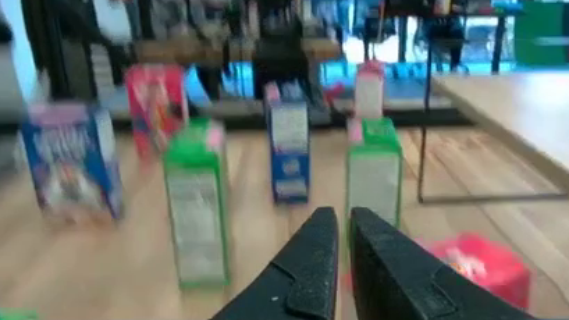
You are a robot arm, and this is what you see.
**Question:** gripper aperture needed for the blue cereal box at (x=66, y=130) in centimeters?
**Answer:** I'd put it at 8.2 centimeters.

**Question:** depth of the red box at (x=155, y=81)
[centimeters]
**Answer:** Around 62.3 centimeters.

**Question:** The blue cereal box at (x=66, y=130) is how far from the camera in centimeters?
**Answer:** I'd say 43.3 centimeters.

